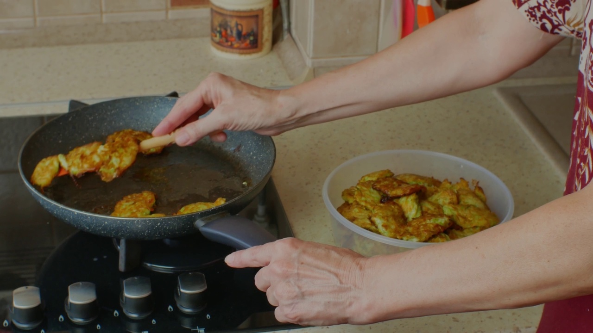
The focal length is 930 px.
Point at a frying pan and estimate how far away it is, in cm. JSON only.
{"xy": [154, 175], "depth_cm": 106.8}
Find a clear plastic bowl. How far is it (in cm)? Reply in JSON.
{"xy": [405, 166], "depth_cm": 109.2}
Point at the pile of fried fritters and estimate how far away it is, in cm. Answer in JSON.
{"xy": [417, 207], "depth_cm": 98.2}
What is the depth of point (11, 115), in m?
1.203
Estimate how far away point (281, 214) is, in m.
1.037
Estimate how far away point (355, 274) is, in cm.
79.5
